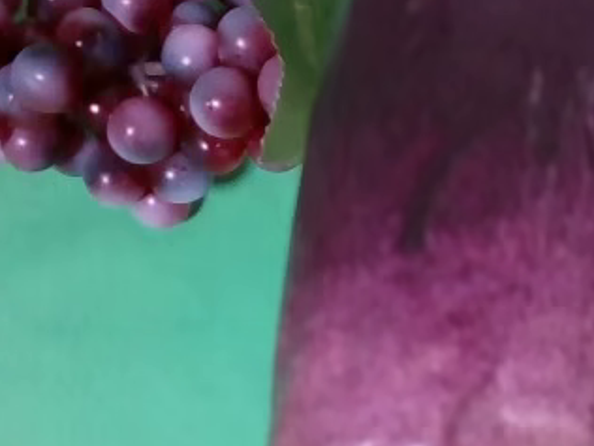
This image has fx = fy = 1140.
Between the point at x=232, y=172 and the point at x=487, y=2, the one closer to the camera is the point at x=487, y=2.
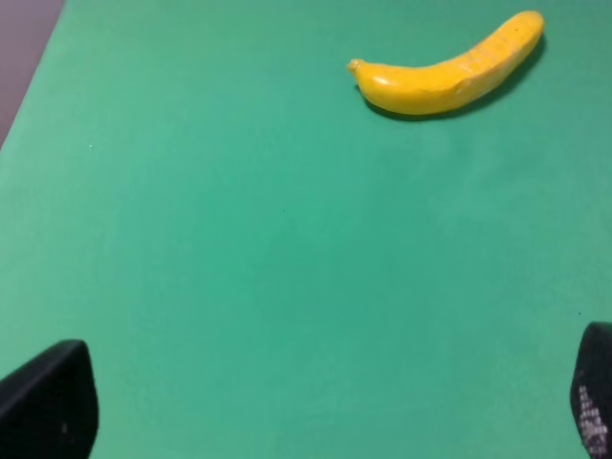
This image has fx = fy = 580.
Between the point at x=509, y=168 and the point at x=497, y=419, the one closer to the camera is the point at x=497, y=419.
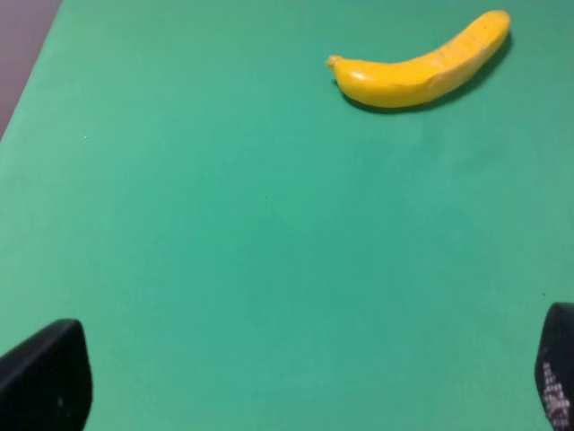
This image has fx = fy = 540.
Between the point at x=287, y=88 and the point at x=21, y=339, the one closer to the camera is the point at x=21, y=339.
